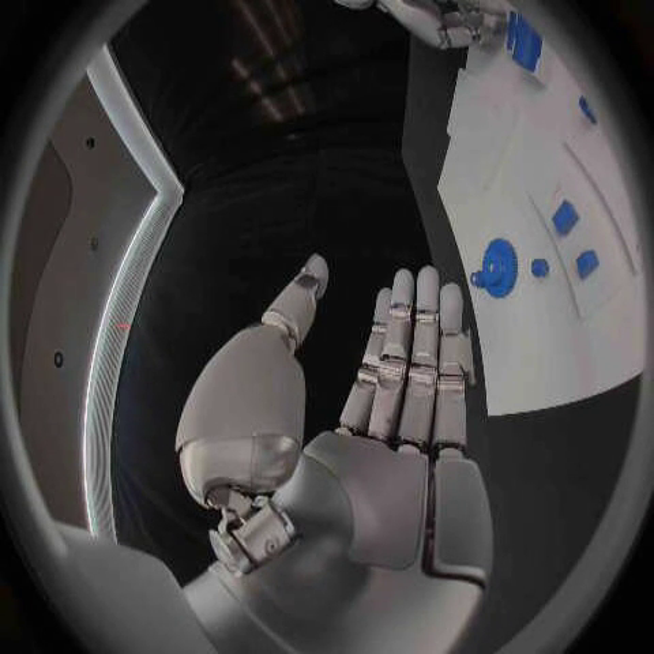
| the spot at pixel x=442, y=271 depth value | 34.6 centimeters |
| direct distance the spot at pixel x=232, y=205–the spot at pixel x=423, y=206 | 107.9 centimeters |
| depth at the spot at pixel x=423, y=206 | 40.9 centimeters |
